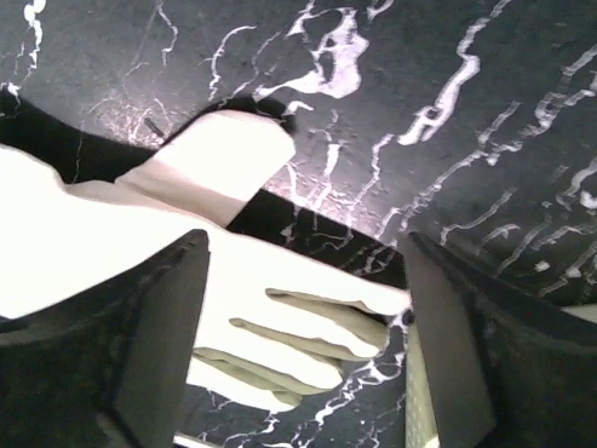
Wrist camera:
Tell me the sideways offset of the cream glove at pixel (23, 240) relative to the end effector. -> Left: 142 millimetres
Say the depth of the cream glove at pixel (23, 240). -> 235 millimetres
